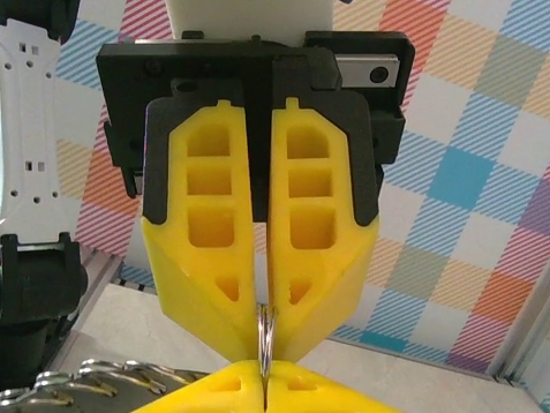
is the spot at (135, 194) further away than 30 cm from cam No.
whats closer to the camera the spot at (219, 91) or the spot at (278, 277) The spot at (278, 277) is nearer.
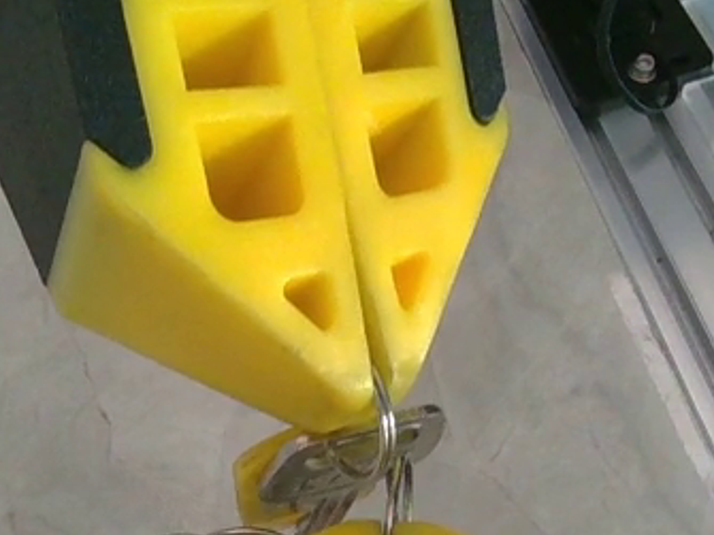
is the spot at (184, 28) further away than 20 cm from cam No.
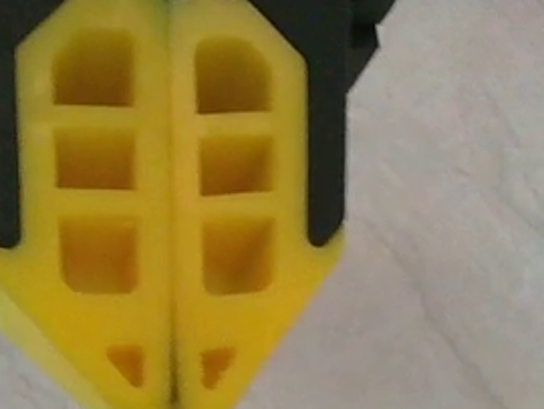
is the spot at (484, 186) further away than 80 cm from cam No.
